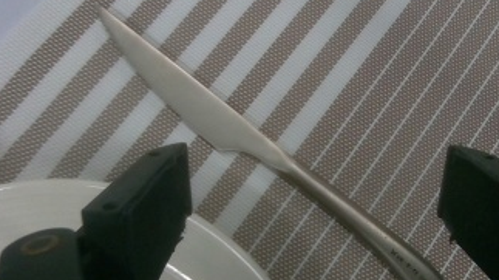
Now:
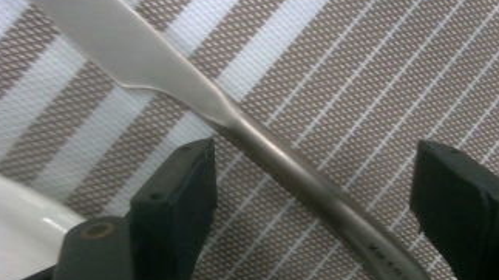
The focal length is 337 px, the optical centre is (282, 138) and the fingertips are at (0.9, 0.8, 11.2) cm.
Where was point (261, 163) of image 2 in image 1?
[309, 196]
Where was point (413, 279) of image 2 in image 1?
[428, 277]
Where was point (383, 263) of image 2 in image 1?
[403, 265]
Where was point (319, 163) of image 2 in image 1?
[348, 194]
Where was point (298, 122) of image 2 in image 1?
[332, 167]
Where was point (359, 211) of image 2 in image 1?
[380, 227]
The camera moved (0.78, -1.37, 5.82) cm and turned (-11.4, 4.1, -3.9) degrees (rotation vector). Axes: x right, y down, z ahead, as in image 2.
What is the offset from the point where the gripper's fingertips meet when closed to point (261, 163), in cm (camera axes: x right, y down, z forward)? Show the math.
In image 1: (309, 196)
Lens distortion: small
Without the rotation = (309, 196) rotated by (11.4, -4.1, 3.9) degrees = (283, 129)
Shift in y = 129 - 163 = -34 px
Pixels from centre = 129 - 138 = -9 px
Depth = (focal length * move down - pixels from centre * move ahead) / shift = (337 * (-1.37) - (-9) * 5.82) / (-34) = (-461.69 - (-52.38)) / (-34) = -409.31 / (-34) = 12.0 cm
Right of the camera = (x - centre x) * depth / focal length = (261 - 282) * 12.0 / 337 = -0.7 cm
Down from the camera = (y - centre y) * depth / focal length = (163 - 138) * 12.0 / 337 = 0.9 cm
Offset = (right, down, depth) - fingertips = (-0.7, 0.9, 12.0) - (0.9, 0.8, 11.2) = (-1.6, 0.1, 0.8) cm
Between the fingers? maybe
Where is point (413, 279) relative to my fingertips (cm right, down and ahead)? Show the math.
In image 1: (428, 277)
Lens distortion: small
Without the rotation = (428, 277) rotated by (11.4, -4.1, 3.9) degrees = (386, 209)
Shift in y = 209 - 279 = -70 px
Pixels from centre = 209 - 138 = 71 px
Depth = (focal length * move down - pixels from centre * move ahead) / shift = (337 * (-1.37) - 71 * 5.82) / (-70) = (-461.69 - 413.22) / (-70) = -874.91 / (-70) = 12.5 cm
Right of the camera = (x - centre x) * depth / focal length = (413 - 282) * 12.5 / 337 = 4.9 cm
Down from the camera = (y - centre y) * depth / focal length = (279 - 138) * 12.5 / 337 = 5.2 cm
Offset = (right, down, depth) - fingertips = (4.9, 5.2, 12.5) - (0.9, 0.8, 11.2) = (4.0, 4.4, 1.3) cm
Between the fingers? no
